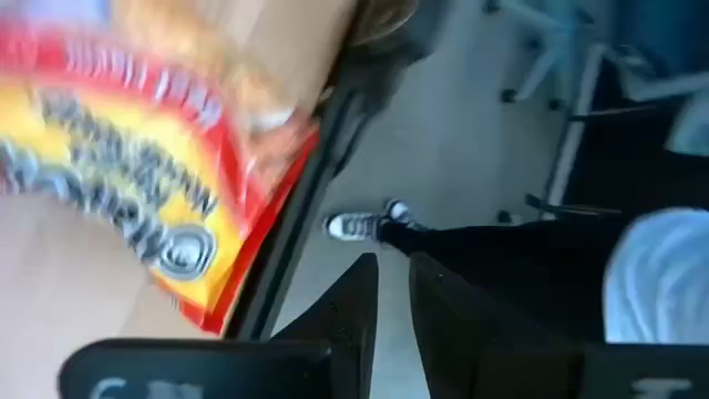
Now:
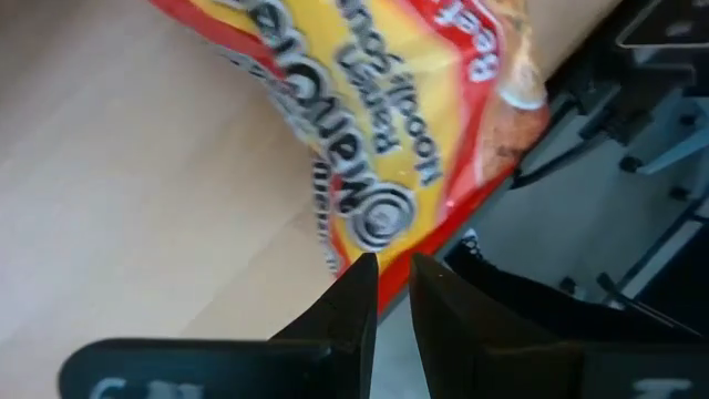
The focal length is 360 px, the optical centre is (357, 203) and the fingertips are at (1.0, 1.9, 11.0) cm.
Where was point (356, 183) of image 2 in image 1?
[149, 236]
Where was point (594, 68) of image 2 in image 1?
[355, 60]
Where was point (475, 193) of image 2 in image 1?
[271, 200]
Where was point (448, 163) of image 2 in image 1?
[220, 190]
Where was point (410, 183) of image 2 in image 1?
[196, 218]
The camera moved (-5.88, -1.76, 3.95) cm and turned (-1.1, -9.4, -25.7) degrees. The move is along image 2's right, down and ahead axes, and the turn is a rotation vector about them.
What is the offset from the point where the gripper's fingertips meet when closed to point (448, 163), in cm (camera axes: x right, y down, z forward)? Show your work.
In image 1: (220, 190)
Lens distortion: small
Without the rotation = (220, 190) rotated by (1.1, 9.4, 25.7) degrees = (302, 141)
Parallax in x = 302 - 448 = -146 px
Pixels from centre = 302 - 357 = -55 px
Depth = (focal length · move right - pixels from centre · move ahead) / parallax = (360 · (-5.88) - (-55) · 3.95) / (-146) = (-2116.8 - (-217.25)) / (-146) = -1899.55 / (-146) = 13.0 cm
Right of the camera = (x - centre x) · depth / focal length = (448 - 357) · 13.0 / 360 = 3.3 cm
Down from the camera = (y - centre y) · depth / focal length = (163 - 203) · 13.0 / 360 = -1.4 cm
Offset = (right, down, depth) - fingertips = (3.3, -1.4, 13.0) - (1.0, 1.9, 11.0) = (2.3, -3.3, 2.0) cm
If I closed now, would that point be between the fingertips? no
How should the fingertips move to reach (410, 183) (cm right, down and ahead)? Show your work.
In image 1: (196, 218)
Lens distortion: small
Without the rotation = (196, 218) rotated by (1.1, 9.4, 25.7) degrees = (271, 156)
Parallax in x = 271 - 410 = -139 px
Pixels from centre = 271 - 357 = -86 px
Depth = (focal length · move right - pixels from centre · move ahead) / parallax = (360 · (-5.88) - (-86) · 3.95) / (-139) = (-2116.8 - (-339.7)) / (-139) = -1777.1 / (-139) = 12.8 cm
Right of the camera = (x - centre x) · depth / focal length = (410 - 357) · 12.8 / 360 = 1.9 cm
Down from the camera = (y - centre y) · depth / focal length = (183 - 203) · 12.8 / 360 = -0.7 cm
Offset = (right, down, depth) - fingertips = (1.9, -0.7, 12.8) - (1.0, 1.9, 11.0) = (0.9, -2.6, 1.8) cm
If I closed now, would that point be between the fingertips? no
